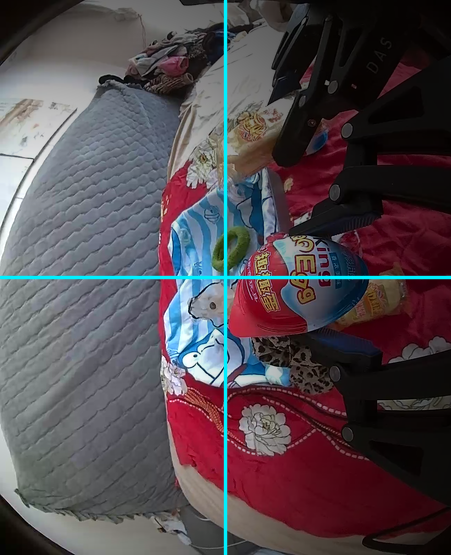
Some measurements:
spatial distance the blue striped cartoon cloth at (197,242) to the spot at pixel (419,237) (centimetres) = 37
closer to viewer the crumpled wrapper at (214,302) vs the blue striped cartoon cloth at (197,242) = crumpled wrapper
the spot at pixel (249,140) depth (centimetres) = 12
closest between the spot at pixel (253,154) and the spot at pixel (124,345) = spot at pixel (253,154)
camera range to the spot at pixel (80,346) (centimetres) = 44
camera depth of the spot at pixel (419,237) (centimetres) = 16
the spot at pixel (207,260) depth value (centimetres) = 40
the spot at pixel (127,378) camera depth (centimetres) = 49
